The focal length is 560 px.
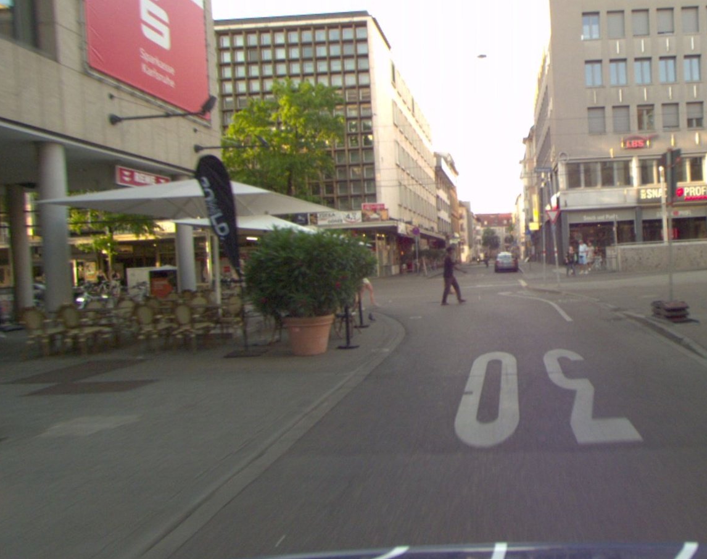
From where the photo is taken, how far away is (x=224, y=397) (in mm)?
7321

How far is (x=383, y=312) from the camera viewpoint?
16.4 m

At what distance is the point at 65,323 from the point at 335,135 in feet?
80.5

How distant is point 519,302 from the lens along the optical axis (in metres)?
15.7

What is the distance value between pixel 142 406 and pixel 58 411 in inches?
35.4

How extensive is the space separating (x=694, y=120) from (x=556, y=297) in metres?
25.7

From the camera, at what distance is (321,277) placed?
8.48m

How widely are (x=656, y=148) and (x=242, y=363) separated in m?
33.6

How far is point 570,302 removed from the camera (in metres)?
14.4

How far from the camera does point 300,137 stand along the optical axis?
36819 millimetres

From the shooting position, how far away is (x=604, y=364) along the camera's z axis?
7.03m

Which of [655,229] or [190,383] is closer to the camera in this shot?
[190,383]

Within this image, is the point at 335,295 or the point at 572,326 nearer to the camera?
the point at 335,295

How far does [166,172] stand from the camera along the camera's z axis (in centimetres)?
1520

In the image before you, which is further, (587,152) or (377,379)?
(587,152)

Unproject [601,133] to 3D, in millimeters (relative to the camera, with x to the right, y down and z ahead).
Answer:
(16508, -9747, 34306)

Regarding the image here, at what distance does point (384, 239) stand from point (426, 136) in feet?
79.4

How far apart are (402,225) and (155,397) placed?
106 feet

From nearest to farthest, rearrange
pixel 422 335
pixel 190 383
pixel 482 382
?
pixel 482 382, pixel 190 383, pixel 422 335

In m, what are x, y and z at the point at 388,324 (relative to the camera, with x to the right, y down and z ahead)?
(0.96, 1.06, 13.53)

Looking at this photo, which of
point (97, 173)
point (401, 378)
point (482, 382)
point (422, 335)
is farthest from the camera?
point (97, 173)

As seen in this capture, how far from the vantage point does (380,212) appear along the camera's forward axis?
3735 cm

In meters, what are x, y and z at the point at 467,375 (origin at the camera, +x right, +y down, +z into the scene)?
(1.55, 1.29, 7.37)
